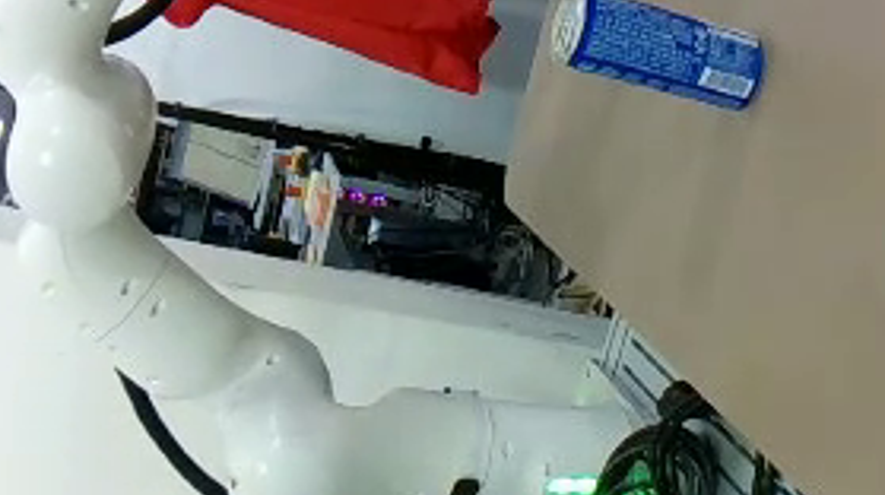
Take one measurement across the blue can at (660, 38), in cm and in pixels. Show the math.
Physical size ≈ 5.1 cm
Endpoints: (648, 86), (668, 10)
Size in pixels = √((668 − 648)² + (86 − 10)²) = 79 px
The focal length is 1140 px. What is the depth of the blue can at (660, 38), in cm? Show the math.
Depth = focal length × physical size ÷ size in pixels = 1140 × 5.1 ÷ 79 = 73.6 cm
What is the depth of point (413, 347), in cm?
222.7
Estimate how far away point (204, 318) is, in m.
0.945
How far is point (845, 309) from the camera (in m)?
0.607
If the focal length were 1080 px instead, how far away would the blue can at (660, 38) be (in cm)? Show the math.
Depth = focal length × physical size ÷ size in pixels = 1080 × 5.1 ÷ 79 = 69.7 cm
